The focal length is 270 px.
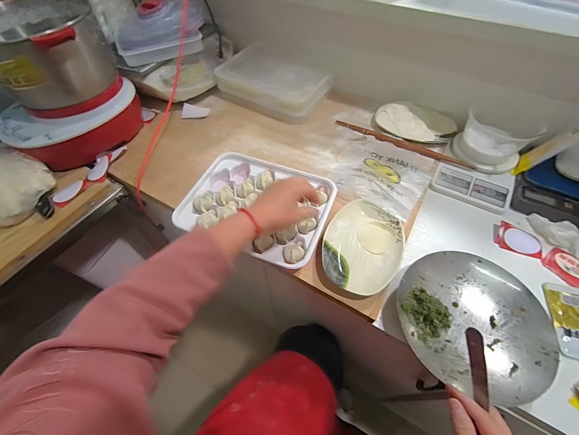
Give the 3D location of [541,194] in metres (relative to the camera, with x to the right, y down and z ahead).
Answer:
(0.535, -0.049, 0.570)

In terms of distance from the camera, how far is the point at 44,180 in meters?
0.579

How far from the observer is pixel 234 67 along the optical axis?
0.764m

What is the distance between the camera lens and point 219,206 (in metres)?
0.550

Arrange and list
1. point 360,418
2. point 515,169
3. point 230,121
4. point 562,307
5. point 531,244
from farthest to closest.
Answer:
point 360,418 > point 230,121 > point 515,169 > point 531,244 > point 562,307

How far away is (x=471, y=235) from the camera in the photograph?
0.559m

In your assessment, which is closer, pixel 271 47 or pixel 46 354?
pixel 46 354

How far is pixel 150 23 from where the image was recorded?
699 mm

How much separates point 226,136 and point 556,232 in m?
0.752

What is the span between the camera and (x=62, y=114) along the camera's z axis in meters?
0.595

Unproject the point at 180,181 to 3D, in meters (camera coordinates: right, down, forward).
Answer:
(-0.255, -0.083, 0.629)

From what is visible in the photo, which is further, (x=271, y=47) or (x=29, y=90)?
(x=271, y=47)

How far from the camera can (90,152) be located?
0.654 metres

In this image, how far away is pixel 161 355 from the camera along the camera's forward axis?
31.3 centimetres

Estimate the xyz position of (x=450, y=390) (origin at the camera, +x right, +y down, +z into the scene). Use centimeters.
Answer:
(20.1, 21.6, 33.6)

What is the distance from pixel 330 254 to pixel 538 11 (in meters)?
0.616

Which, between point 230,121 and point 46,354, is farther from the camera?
point 230,121

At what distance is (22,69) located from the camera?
0.496 meters

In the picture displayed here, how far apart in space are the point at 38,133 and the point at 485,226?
0.988 m

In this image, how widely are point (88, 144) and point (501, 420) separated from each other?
2.906 feet

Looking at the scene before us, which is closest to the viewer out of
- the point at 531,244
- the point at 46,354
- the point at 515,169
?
the point at 46,354

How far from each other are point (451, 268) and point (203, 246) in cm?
43.0

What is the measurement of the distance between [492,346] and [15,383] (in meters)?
0.584
